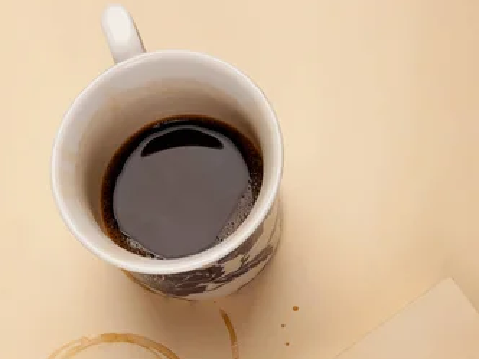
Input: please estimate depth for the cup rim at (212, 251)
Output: 0.422 m
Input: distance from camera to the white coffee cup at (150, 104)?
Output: 0.460 m
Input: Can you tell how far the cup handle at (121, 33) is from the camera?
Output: 0.434 m
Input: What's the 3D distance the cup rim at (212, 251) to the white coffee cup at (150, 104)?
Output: 0.073 m
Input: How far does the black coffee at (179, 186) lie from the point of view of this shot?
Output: 0.481 m
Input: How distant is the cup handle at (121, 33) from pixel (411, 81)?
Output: 0.144 m
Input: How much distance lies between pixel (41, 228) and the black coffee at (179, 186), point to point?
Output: 0.074 m
